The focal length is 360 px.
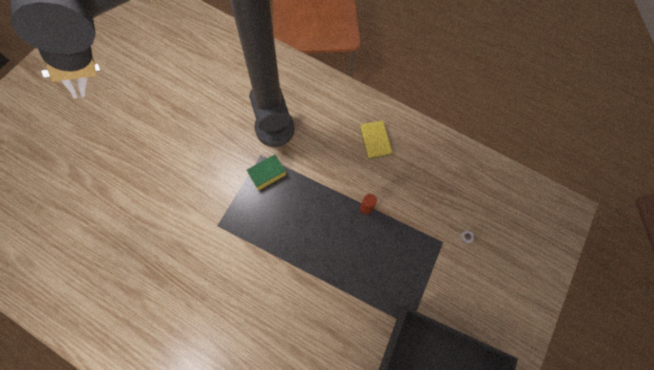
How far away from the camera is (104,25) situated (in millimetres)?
1248

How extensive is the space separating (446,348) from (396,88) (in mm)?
1702

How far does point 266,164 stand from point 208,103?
12.04 inches

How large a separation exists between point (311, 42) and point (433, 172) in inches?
42.09

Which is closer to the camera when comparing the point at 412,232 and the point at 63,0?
the point at 63,0

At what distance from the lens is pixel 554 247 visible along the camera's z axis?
3.364 ft

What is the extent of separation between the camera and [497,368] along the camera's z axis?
914 millimetres

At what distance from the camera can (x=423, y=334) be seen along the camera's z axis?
937mm

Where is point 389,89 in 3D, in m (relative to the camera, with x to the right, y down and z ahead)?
(0.395, -0.610, 2.265)

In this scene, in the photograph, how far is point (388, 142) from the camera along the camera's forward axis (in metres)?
1.096

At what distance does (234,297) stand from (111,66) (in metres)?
0.875

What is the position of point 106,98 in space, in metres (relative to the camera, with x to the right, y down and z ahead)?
(-0.712, -0.281, 1.153)

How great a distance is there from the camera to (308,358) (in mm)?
914

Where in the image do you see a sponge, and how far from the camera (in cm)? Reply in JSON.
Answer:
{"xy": [375, 139], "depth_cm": 109.8}

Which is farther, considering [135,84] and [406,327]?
[135,84]

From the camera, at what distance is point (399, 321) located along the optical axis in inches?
35.59

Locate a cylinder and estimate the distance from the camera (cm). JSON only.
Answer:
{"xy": [368, 203], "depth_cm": 96.8}

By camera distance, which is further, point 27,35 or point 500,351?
point 500,351

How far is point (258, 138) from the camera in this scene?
3.589 feet
